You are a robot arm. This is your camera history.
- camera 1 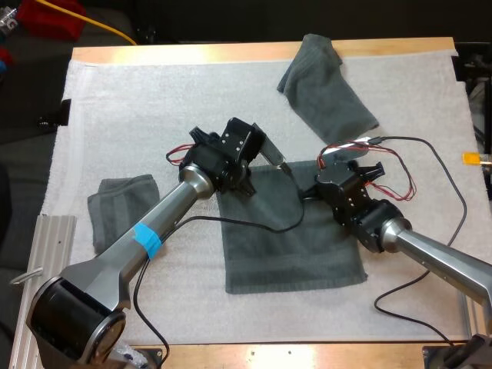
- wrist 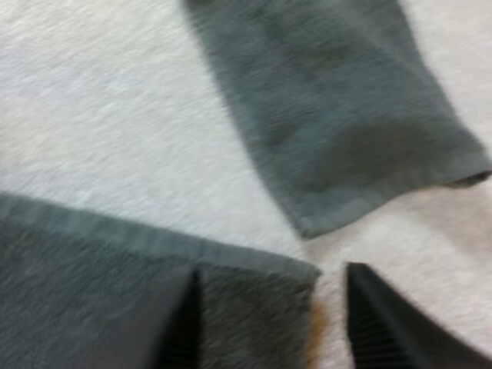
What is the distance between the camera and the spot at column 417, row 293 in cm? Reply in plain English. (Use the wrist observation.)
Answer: Roughly 22.7 centimetres from the viewpoint.
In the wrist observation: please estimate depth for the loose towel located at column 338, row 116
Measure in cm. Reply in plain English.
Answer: 25.7 centimetres, roughly.
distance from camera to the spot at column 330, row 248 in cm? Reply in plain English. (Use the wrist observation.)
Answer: Somewhere near 23.0 centimetres.
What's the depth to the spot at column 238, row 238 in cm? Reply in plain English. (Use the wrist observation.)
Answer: It's 22.3 centimetres away.
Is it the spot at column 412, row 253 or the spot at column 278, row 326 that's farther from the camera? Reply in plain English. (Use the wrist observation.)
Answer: The more distant is the spot at column 412, row 253.
